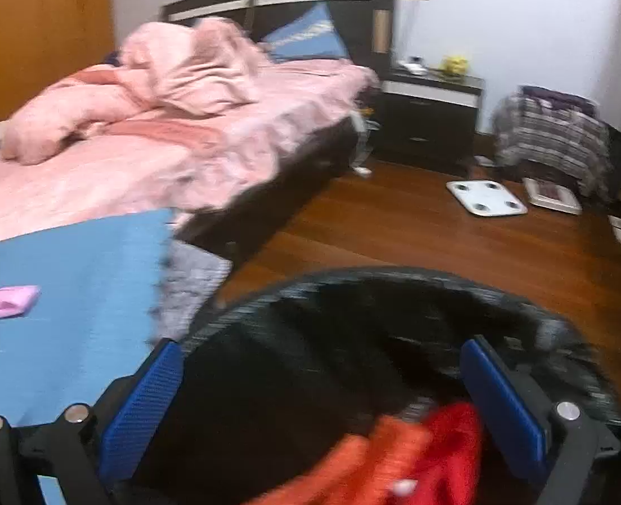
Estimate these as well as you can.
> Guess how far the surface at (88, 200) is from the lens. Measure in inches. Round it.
24 in.
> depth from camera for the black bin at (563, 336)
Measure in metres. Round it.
0.20 m.
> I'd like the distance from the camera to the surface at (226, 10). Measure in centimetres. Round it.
199 cm.
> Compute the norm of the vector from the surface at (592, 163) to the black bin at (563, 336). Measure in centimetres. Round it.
173 cm.
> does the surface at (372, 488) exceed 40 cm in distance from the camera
No.
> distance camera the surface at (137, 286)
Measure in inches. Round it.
13 in.
